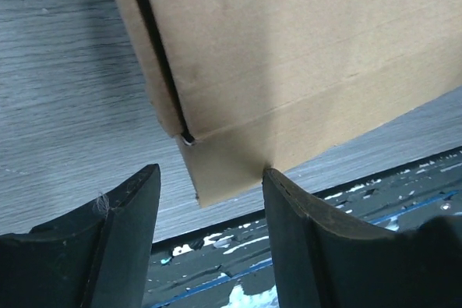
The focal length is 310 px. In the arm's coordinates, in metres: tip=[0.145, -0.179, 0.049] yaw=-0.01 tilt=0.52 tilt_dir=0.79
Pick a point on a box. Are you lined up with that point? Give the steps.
Box: pixel (277, 51)
Spot straight below the gripper: (208, 169)
Gap right in the image ~ 0.021 m
Gap up in the image ~ 0.059 m
Image right, in the arm's axes = (cos(yaw), sin(yaw)) = (cos(-0.01), sin(-0.01)) = (1.000, -0.010)
Image up, in the arm's axes = (-sin(yaw), cos(yaw)) = (0.010, 1.000)
Move = gap right * image right + gap up * image up = 0.021 * (1.000, -0.010) + 0.059 * (0.010, 1.000) = (0.022, 0.059) m
Target = tip + move = (0.145, -0.179) + (0.022, 0.059) = (0.167, -0.120) m
Distance to move = sqrt(0.022**2 + 0.059**2) = 0.063 m
Lined up (within 0.02 m)? 0.063 >= 0.02, so no
